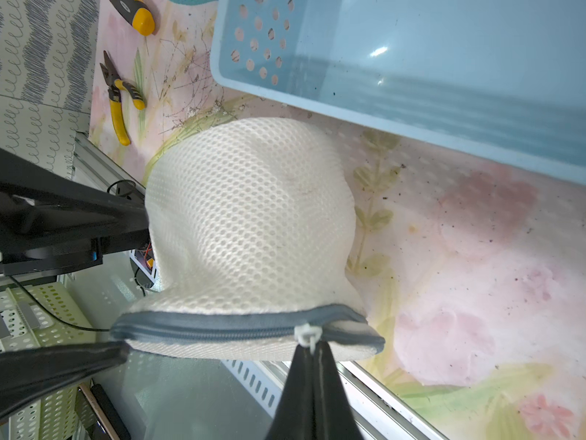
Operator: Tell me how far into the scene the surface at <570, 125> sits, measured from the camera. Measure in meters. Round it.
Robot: 0.14 m.
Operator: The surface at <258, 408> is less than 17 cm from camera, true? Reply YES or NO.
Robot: NO.
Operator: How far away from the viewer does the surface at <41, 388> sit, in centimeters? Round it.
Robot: 10 cm.
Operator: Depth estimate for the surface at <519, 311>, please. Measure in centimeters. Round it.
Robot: 17 cm.
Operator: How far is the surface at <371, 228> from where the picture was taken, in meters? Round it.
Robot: 0.22 m.
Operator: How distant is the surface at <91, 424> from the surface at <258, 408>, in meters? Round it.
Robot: 0.45 m.
